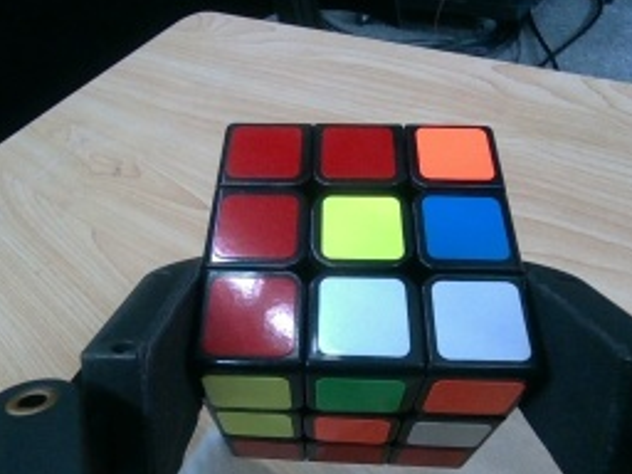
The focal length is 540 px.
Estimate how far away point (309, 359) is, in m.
0.075
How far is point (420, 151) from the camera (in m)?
0.093
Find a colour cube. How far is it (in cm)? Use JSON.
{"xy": [366, 356], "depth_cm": 7.4}
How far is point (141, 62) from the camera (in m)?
0.473
